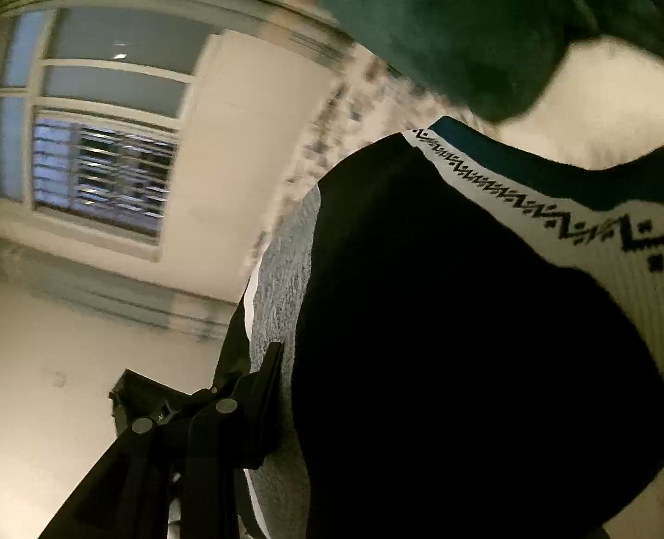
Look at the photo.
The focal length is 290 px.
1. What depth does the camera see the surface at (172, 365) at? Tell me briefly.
About 5.7 ft from the camera.
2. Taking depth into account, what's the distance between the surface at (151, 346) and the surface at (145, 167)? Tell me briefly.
Close to 4.1 ft.
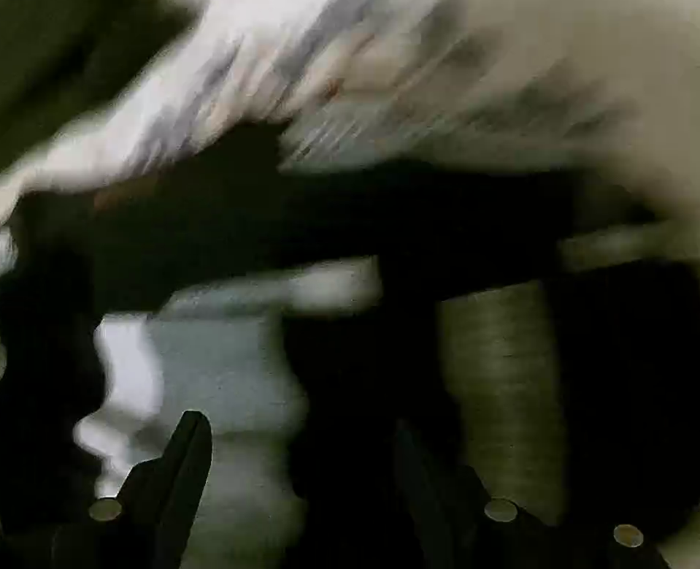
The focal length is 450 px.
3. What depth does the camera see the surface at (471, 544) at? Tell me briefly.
About 0.2 ft from the camera.
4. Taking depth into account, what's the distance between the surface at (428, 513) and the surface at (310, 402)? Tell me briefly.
Close to 0.3 ft.
